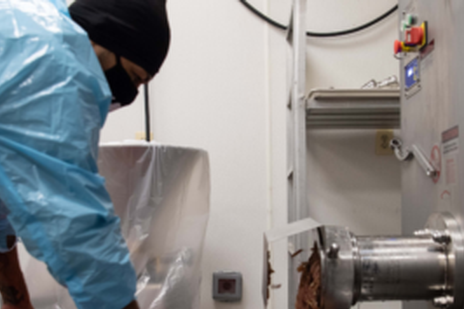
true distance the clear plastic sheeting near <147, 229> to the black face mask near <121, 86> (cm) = 88
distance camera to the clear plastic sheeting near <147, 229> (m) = 2.03
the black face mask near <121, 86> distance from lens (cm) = 122
